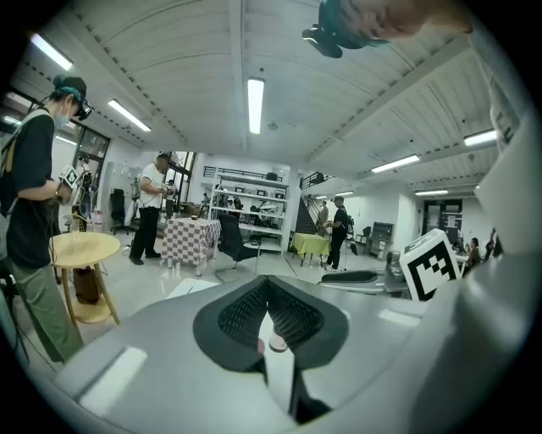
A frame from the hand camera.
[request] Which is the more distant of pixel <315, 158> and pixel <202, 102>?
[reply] pixel <315, 158>
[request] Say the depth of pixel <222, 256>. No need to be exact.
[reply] about 8 feet
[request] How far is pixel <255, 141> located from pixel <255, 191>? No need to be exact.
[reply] about 4 feet
